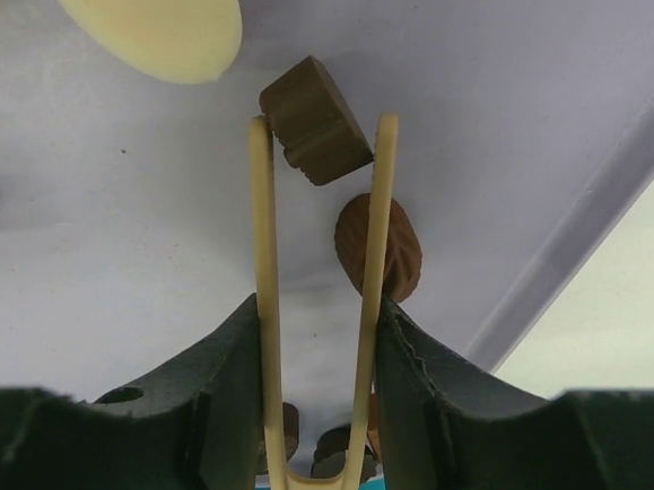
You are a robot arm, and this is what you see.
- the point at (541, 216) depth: 15.9 cm
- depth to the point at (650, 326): 22.1 cm
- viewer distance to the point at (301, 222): 14.3 cm
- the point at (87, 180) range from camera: 12.1 cm
